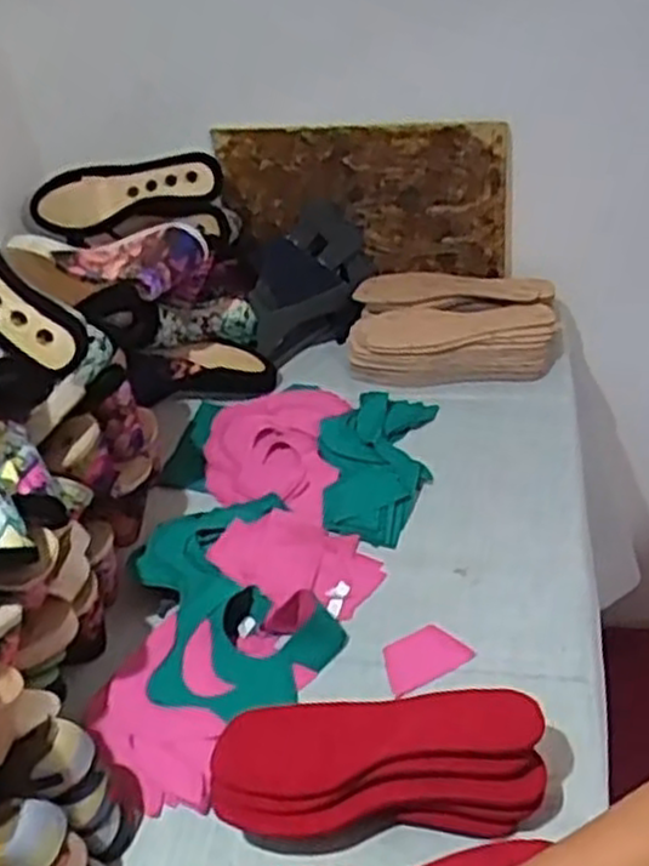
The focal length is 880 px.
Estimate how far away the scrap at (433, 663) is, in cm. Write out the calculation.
Opposite edges: (391, 691), (472, 649)
Physical size: about 8.4 cm
Size in the image = sqrt((472 - 391)^2 + (691 - 649)^2) = 91 px
Distance = focal length * physical size / size in the image = 880 * 8.4 / 91 = 81.2 cm
